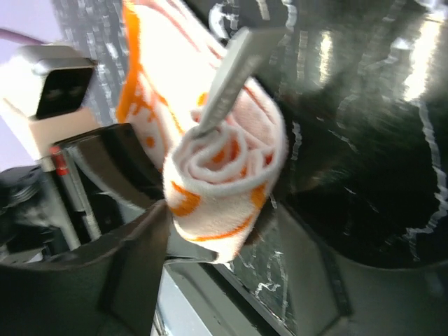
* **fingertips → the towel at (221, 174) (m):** 0.034
